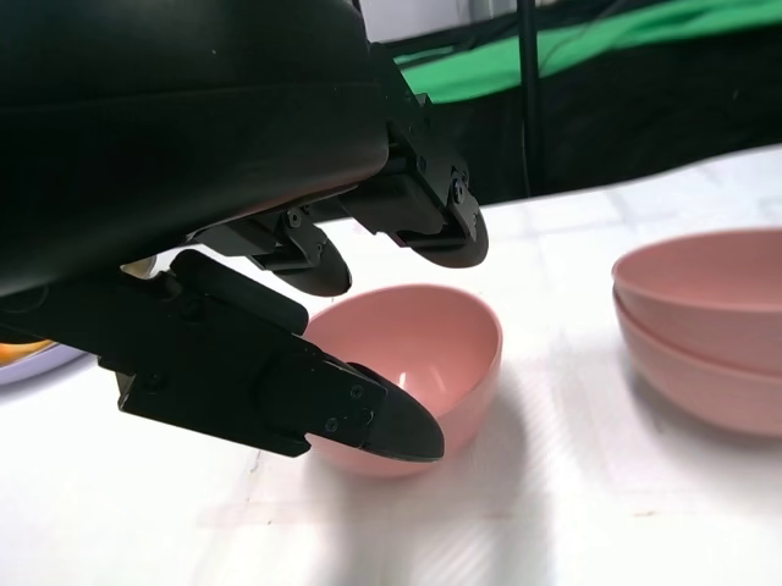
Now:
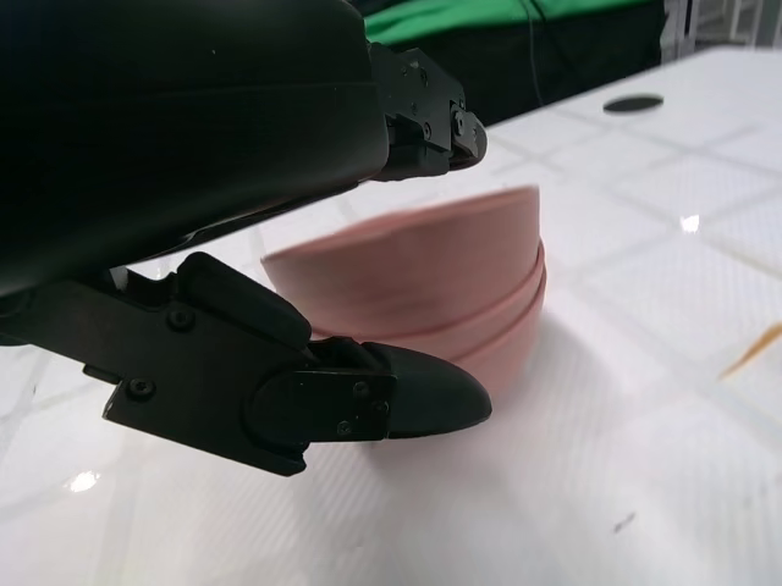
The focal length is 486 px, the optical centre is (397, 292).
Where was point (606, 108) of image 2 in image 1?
out of view
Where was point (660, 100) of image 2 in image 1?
out of view
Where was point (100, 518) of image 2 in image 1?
hidden
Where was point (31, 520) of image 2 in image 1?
hidden
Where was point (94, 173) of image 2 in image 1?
on the gripper
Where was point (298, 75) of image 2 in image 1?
on the gripper
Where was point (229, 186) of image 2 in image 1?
on the gripper
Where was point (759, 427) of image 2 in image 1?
out of view
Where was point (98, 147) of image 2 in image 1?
on the gripper
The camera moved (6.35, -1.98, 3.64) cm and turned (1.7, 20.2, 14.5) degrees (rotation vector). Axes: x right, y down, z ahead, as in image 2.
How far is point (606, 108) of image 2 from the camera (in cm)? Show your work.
Match in image 1: out of view, so can't triangulate
Depth by eye ≈ 54.2 cm
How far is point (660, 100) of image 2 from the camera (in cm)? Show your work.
Match in image 1: out of view, so can't triangulate
Depth by eye ≈ 52.0 cm
